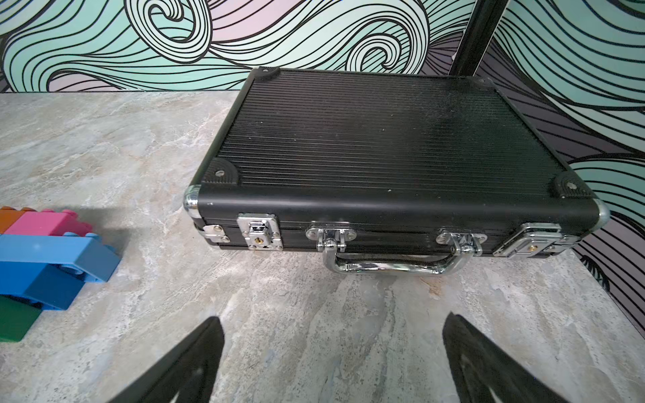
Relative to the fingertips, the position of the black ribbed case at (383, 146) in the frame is higher.
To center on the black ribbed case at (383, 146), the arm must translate right.
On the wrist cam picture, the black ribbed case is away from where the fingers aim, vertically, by 0.038 m up.
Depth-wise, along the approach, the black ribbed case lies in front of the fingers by 0.133 m.
